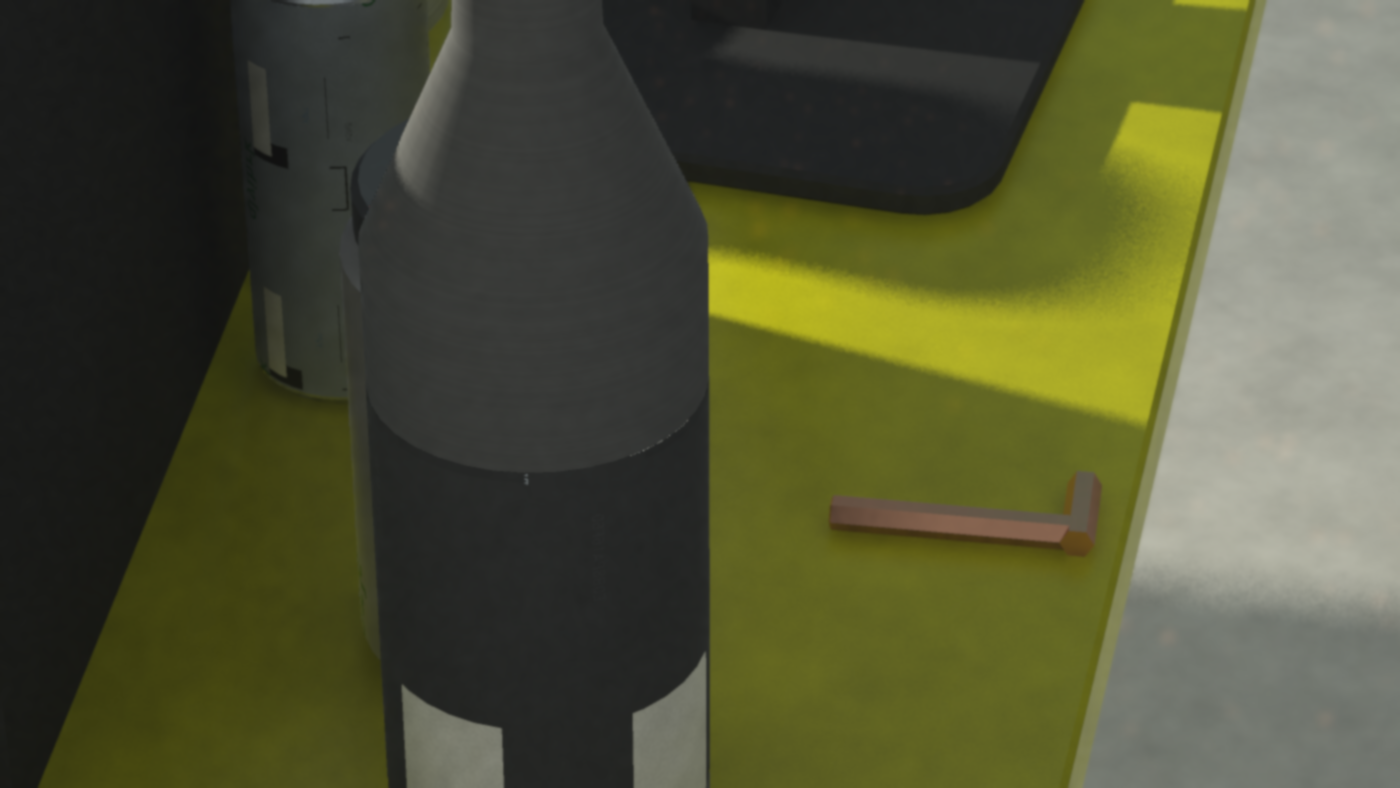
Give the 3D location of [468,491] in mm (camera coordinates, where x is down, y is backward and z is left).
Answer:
(21, -922, 50)

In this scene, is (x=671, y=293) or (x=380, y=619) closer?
(x=671, y=293)

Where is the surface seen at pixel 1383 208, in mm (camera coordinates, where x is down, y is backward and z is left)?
(-123, -2842, -454)

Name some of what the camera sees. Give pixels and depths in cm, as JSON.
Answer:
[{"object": "hex key", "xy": [980, 521], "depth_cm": 114.6}]

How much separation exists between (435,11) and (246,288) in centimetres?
16.7

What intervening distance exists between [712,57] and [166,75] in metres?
0.252

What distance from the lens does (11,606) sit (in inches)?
40.49

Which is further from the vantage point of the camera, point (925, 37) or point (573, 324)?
point (925, 37)

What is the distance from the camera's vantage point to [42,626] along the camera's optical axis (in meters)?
1.058

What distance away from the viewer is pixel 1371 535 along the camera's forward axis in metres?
2.534

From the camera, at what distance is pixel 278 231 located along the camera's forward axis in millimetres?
1176

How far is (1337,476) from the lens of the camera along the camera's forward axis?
101.76 inches

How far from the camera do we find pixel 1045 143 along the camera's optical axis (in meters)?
1.325

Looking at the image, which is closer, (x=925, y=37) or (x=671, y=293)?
(x=671, y=293)

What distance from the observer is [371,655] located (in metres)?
1.110

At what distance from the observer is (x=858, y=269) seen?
126.5 cm

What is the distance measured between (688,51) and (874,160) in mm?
88

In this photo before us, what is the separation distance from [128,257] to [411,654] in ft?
0.666
